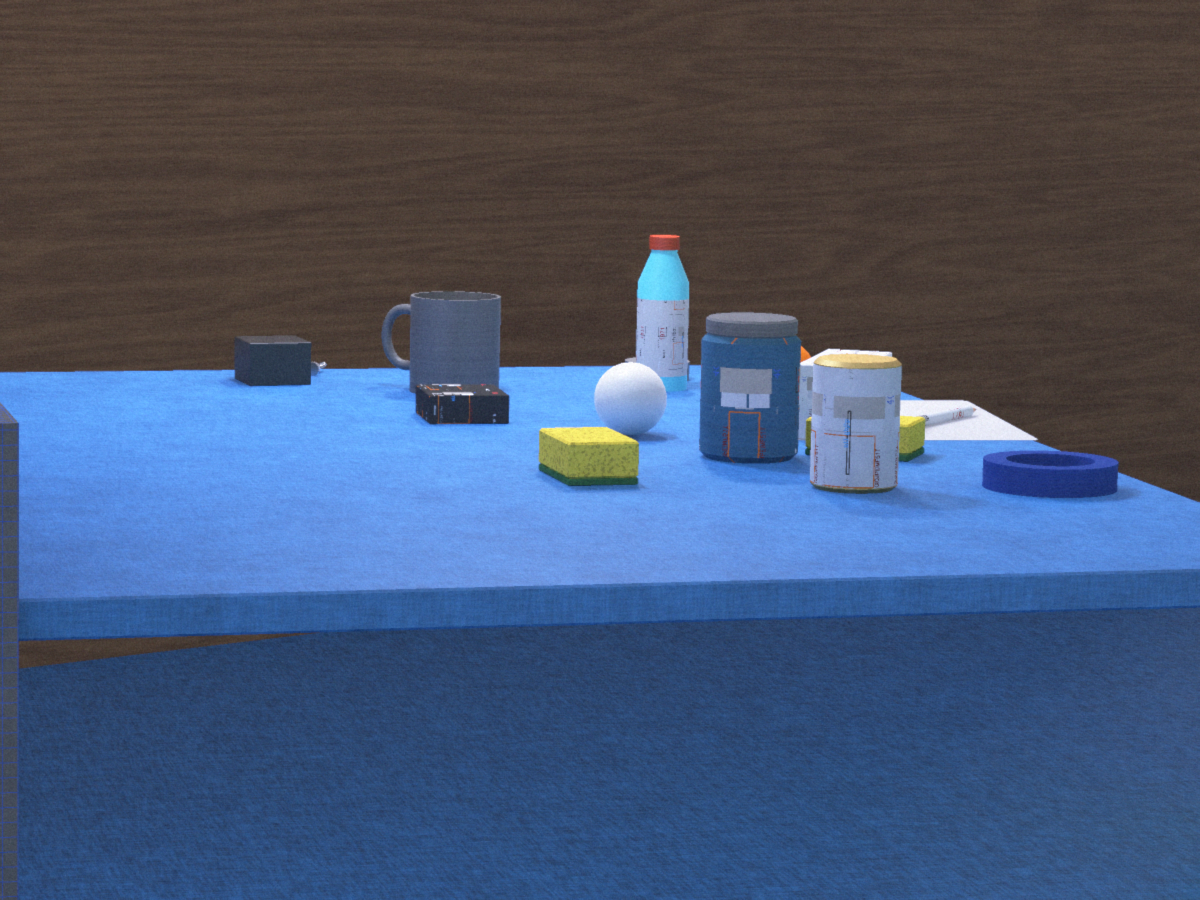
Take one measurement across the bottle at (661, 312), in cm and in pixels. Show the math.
Physical span ≈ 5.1 cm
Endpoints: (637, 312), (688, 313)
Span in pixels = √((688 − 637)² + (313 − 312)²) = 51 px
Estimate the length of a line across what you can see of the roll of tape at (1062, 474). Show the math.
Physical span ≈ 11.2 cm
Endpoints: (983, 474), (1117, 474)
Span in pixels = 1117 − 983 = 134 px
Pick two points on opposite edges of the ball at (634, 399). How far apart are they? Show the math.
Physical span ≈ 6.6 cm
Endpoints: (594, 399), (666, 399)
Span in pixels = 666 − 594 = 72 px
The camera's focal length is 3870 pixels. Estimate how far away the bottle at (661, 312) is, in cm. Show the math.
Distance = focal length × physical span ÷ span in pixels = 3870 × 5.1 ÷ 51 = 387.0 cm
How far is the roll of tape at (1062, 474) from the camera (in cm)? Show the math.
Distance = focal length × physical span ÷ span in pixels = 3870 × 11.2 ÷ 134 = 323.5 cm
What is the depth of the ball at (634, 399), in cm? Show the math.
Distance = focal length × physical span ÷ span in pixels = 3870 × 6.6 ÷ 72 = 354.8 cm
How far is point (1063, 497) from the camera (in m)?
3.227
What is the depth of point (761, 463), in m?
3.391
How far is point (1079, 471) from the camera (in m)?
3.226
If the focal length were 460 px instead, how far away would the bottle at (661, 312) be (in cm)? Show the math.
Distance = focal length × physical span ÷ span in pixels = 460 × 5.1 ÷ 51 = 46.0 cm
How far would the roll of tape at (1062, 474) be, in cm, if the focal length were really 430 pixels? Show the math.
Distance = focal length × physical span ÷ span in pixels = 430 × 11.2 ÷ 134 = 35.9 cm
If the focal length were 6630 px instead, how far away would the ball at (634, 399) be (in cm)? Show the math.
Distance = focal length × physical span ÷ span in pixels = 6630 × 6.6 ÷ 72 = 607.8 cm
